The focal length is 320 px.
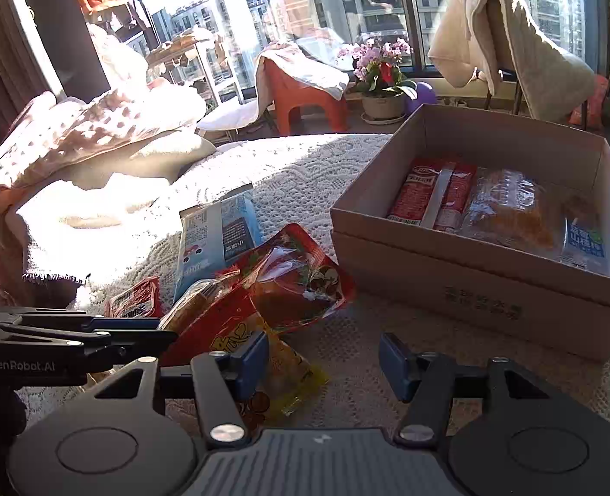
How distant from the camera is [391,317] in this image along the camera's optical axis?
0.200m

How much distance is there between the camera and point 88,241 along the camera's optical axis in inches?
13.10

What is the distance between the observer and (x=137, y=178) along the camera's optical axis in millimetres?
405

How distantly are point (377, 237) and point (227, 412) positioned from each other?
138mm

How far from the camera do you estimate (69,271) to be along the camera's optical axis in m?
0.293

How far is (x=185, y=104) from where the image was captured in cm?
42.5

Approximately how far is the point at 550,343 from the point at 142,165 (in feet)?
1.600

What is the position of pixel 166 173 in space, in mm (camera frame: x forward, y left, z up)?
(451, 212, 115)

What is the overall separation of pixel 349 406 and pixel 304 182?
0.247m

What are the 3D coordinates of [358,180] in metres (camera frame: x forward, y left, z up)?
(0.206, -0.035, 0.044)

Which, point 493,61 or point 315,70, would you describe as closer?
point 493,61

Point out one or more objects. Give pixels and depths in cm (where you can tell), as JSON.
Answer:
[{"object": "red sachet", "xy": [430, 192], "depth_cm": 25.2}, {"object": "cardboard box", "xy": [486, 282], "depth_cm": 15.0}, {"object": "yellow wrapper", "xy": [283, 372]}, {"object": "small blue-and-white pack", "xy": [585, 240], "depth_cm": 17.7}]

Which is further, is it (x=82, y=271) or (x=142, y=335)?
(x=82, y=271)

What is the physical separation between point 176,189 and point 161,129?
3.49 inches

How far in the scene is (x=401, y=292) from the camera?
0.197 metres

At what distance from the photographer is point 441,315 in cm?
18.9

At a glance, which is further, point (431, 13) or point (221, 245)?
point (431, 13)

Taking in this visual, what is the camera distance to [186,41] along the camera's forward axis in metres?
1.607
